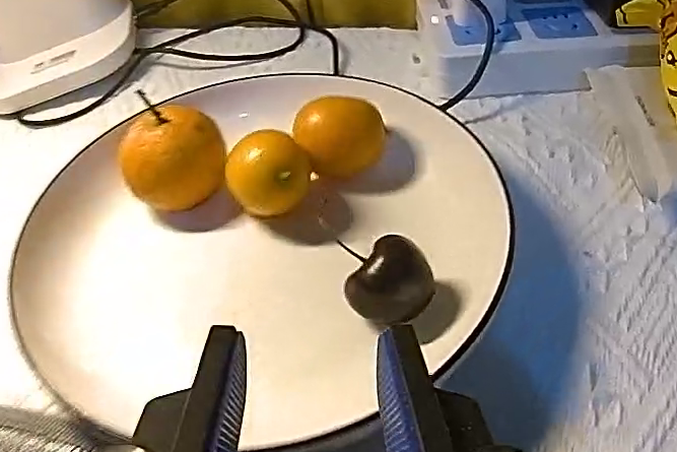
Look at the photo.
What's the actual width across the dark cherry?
2.5 centimeters
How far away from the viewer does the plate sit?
20.5 centimeters
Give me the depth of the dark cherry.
19.0 centimeters
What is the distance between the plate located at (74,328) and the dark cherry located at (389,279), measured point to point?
11.1 centimeters
